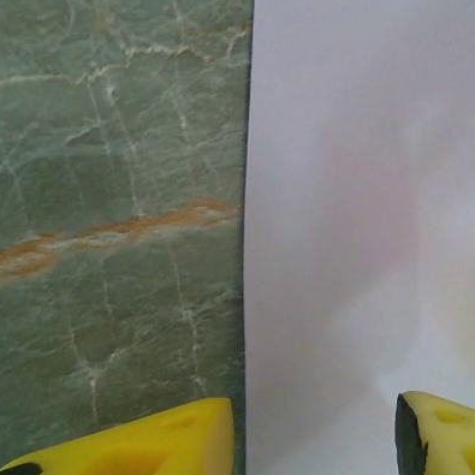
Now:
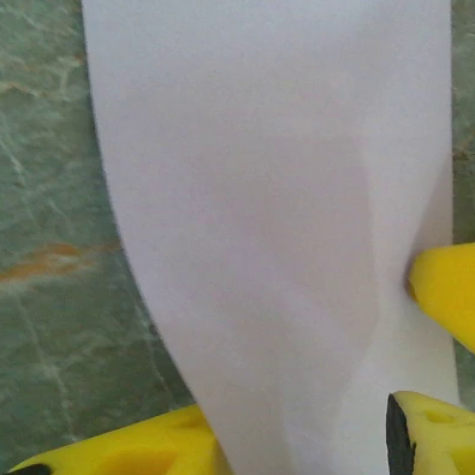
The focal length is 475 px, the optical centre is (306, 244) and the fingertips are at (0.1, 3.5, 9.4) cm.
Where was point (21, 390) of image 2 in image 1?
[161, 328]
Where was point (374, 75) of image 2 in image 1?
out of view
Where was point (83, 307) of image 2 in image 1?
[219, 259]
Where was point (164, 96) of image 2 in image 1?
[309, 72]
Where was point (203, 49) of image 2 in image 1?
[348, 30]
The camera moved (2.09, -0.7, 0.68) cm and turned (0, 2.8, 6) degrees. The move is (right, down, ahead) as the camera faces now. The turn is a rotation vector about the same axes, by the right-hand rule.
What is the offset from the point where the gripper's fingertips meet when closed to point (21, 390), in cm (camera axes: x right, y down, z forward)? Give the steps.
Same point in image 1: (161, 328)
Lens distortion: small
With the camera's turn undone = (161, 328) rotated by (0, -2.8, -6) degrees = (145, 345)
Shift in x = 145 - 21 = 124 px
Pixels from centre = 145 - 306 = -161 px
Depth = (focal length * move right - pixels from centre * move ahead) / shift = (475 * 2.09 - (-161) * 0.68) / 124 = (992.75 - (-109.48)) / 124 = 1102.23 / 124 = 8.9 cm
Right of the camera = (x - centre x) * depth / focal length = (21 - 306) * 8.9 / 475 = -5.3 cm
Down from the camera = (y - centre y) * depth / focal length = (390 - 244) * 8.9 / 475 = 2.7 cm
From the fingertips = (right, down, depth) - fingertips = (-5.3, 2.7, 8.9) - (0.1, 3.5, 9.4) = (-5.4, -0.8, -0.5) cm
Is that point where the fingertips would close? no
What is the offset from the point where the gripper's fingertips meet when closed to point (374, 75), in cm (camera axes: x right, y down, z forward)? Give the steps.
Same point in image 1: out of view, so can't triangulate
Depth ~ 12.4 cm
Right of the camera = (x - centre x) * depth / focal length = (374 - 306) * 12.4 / 475 = 1.8 cm
Down from the camera = (y - centre y) * depth / focal length = (75 - 244) * 12.4 / 475 = -4.4 cm
From the fingertips = (right, down, depth) - fingertips = (1.8, -4.4, 12.4) - (0.1, 3.5, 9.4) = (1.7, -7.9, 3.0) cm
Is that point where the fingertips would close? no
